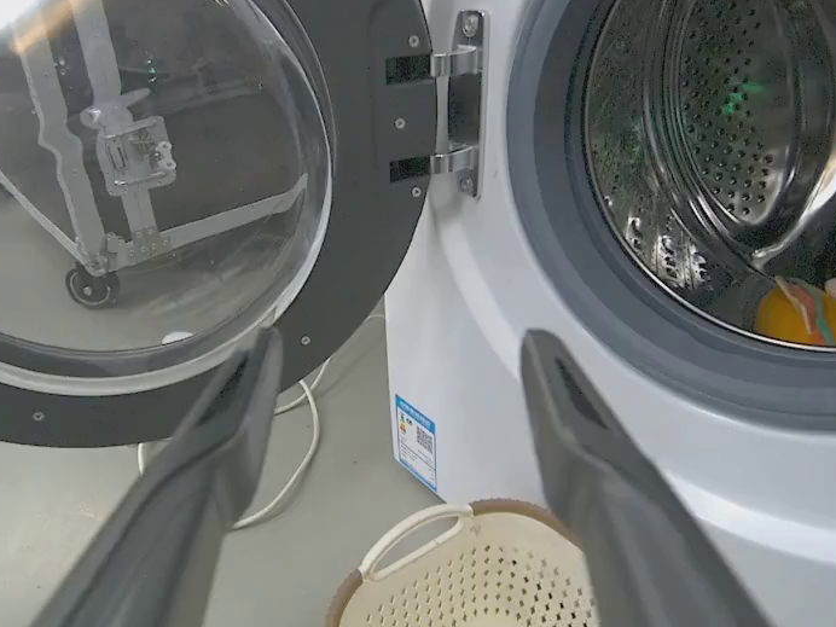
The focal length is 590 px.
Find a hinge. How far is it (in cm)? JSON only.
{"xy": [462, 62], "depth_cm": 43.6}
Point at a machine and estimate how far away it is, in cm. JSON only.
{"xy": [724, 128], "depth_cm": 66.8}
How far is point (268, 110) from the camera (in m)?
0.330
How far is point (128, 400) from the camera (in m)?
0.458
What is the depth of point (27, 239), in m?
0.341
